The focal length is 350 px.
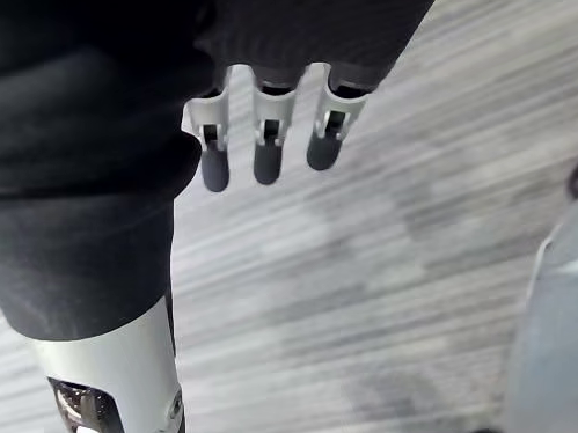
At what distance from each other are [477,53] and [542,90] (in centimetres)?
9.5

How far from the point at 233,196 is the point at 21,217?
544 millimetres

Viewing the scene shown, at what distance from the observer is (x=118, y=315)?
6.7cm

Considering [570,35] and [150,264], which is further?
[570,35]

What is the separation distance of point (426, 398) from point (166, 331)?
0.502 meters

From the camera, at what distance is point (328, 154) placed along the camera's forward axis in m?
0.185

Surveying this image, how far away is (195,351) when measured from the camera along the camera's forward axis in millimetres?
584

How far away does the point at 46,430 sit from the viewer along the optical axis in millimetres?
668

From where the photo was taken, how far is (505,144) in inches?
19.09

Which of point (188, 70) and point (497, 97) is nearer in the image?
point (188, 70)

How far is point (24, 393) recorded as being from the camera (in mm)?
695

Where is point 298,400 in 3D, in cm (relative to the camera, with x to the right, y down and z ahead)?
(1.3, 27.8, 52.8)

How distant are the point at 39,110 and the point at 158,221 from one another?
3.0cm

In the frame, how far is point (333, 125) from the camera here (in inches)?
6.33

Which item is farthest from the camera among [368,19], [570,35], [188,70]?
[570,35]

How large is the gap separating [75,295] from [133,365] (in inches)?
0.86

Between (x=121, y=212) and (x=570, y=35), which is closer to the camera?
(x=121, y=212)

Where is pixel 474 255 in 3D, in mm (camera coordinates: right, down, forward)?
(243, 51, 482)

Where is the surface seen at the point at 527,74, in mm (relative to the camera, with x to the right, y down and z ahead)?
(313, -187, 486)

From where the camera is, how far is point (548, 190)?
467 mm

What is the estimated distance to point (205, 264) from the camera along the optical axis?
592mm

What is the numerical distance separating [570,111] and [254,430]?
627mm

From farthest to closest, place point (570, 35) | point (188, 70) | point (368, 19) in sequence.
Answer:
point (570, 35)
point (368, 19)
point (188, 70)
